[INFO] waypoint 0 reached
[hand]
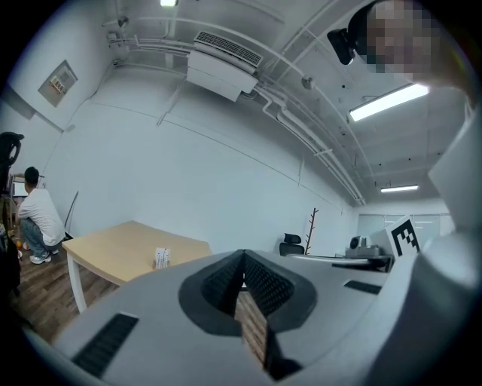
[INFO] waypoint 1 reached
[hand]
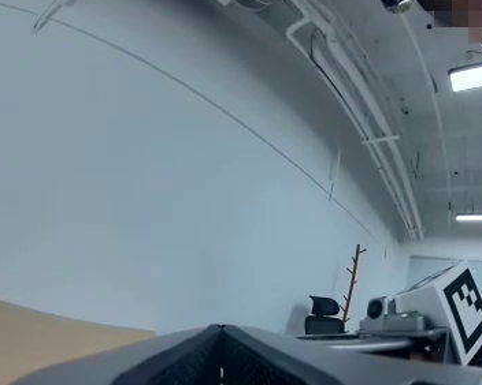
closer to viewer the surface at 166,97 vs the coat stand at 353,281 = the surface at 166,97
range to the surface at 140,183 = 0.92 metres
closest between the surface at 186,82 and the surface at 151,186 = the surface at 151,186
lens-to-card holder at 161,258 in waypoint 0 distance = 0.56 metres
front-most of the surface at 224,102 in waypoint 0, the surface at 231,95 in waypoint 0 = the surface at 231,95 in waypoint 0
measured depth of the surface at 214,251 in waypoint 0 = 1.39 metres
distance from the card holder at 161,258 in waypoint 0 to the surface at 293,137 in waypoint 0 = 2.74 metres
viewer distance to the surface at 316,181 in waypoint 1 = 1.87 metres
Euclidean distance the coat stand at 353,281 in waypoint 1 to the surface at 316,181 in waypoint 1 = 1.02 metres
